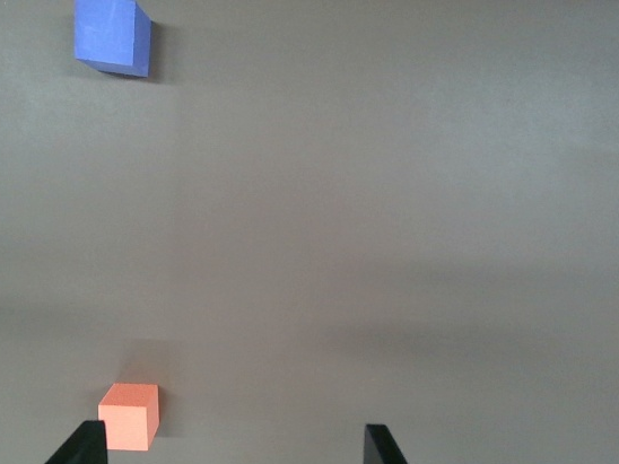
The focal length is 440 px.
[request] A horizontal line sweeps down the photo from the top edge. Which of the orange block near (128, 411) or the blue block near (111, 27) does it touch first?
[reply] The blue block.
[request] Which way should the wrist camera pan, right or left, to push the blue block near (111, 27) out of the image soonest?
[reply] Right.
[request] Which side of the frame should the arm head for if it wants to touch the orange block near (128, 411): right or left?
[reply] Left.
